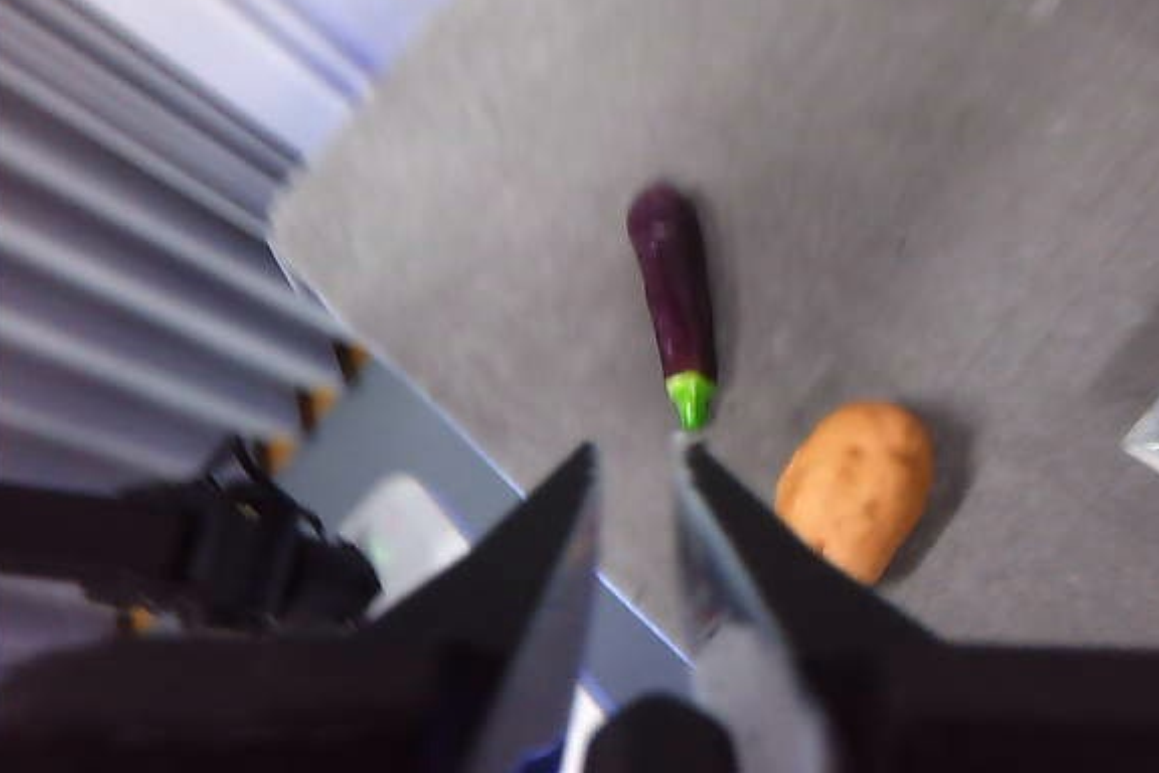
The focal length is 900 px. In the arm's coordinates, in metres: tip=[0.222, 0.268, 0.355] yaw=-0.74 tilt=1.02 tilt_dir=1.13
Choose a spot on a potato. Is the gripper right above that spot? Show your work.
Potato: at (858, 490)
Where the gripper would land: (986, 740)
Error right in the picture: about -0.029 m
Error up in the picture: about 0.095 m
Picture right, in the arm's axes = (cos(yaw), sin(yaw)) = (cos(-0.74), sin(-0.74)) = (0.738, -0.674)
Picture up, in the arm's axes = (-sin(yaw), cos(yaw)) = (0.674, 0.738)
Move = error right * picture right + error up * picture up = -0.029 * (0.738, -0.674) + 0.095 * (0.674, 0.738) = (0.043, 0.090) m
Goal = tip + move = (0.222, 0.268) + (0.043, 0.090) = (0.265, 0.358) m
Distance to move = sqrt(0.043^2 + 0.090^2) = 0.100 m
Lined up (within 0.02 m)? 0.100 >= 0.02, so no
